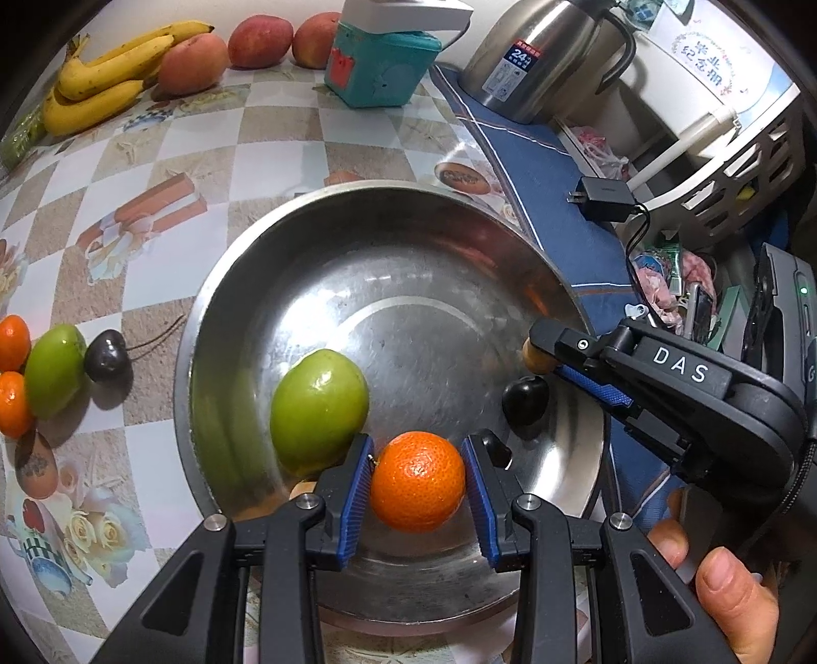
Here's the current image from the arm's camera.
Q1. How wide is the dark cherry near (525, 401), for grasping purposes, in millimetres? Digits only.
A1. 30

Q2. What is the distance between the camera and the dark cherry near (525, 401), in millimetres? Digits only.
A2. 168

